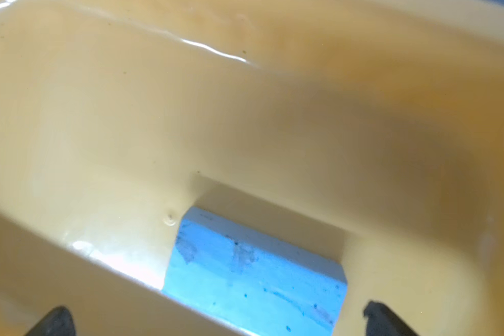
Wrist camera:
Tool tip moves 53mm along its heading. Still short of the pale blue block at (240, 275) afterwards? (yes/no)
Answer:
No
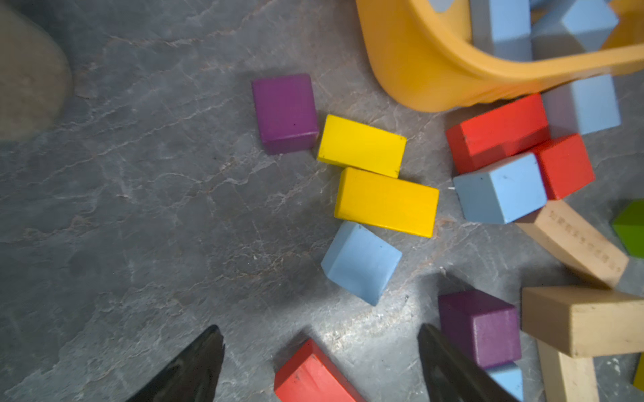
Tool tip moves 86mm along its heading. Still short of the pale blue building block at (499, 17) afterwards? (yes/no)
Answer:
Yes
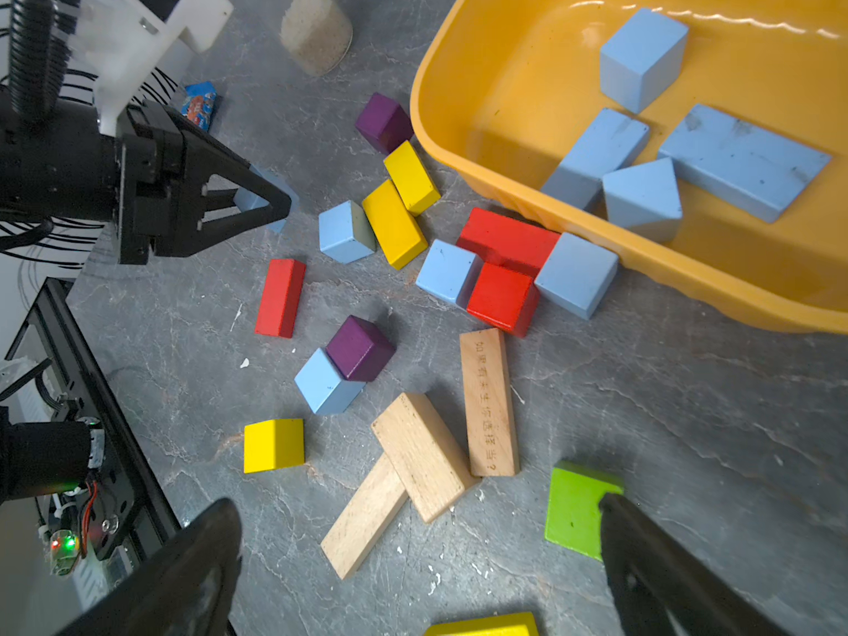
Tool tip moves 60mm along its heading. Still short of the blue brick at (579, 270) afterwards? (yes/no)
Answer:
Yes
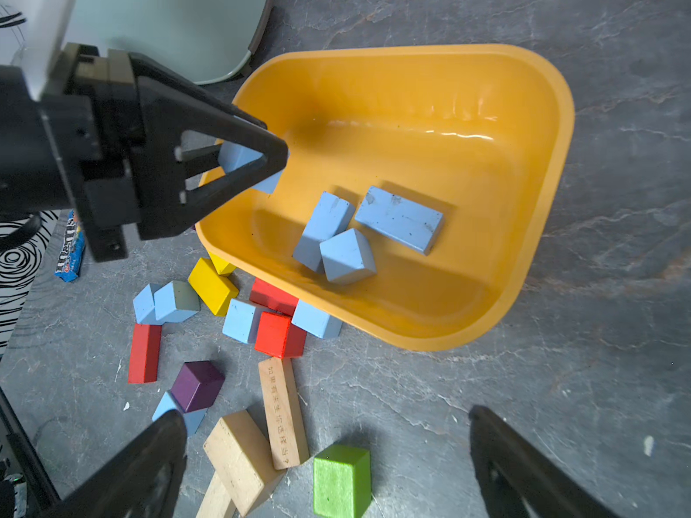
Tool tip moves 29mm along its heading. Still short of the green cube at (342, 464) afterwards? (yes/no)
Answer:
Yes
